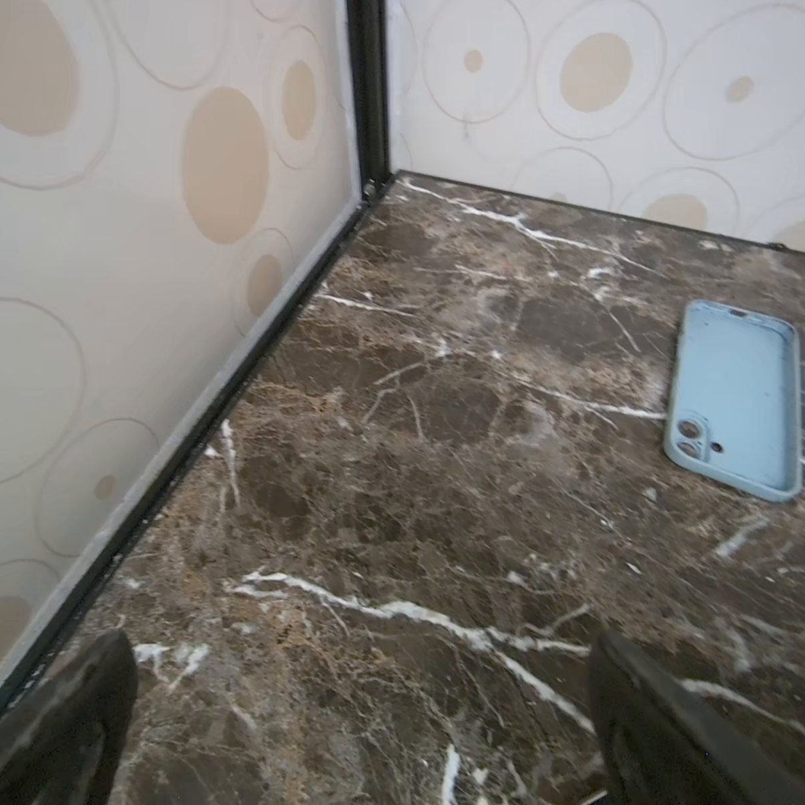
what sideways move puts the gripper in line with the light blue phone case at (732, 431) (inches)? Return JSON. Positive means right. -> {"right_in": 10.1}
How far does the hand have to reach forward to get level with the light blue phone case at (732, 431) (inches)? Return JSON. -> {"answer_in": 7.9}
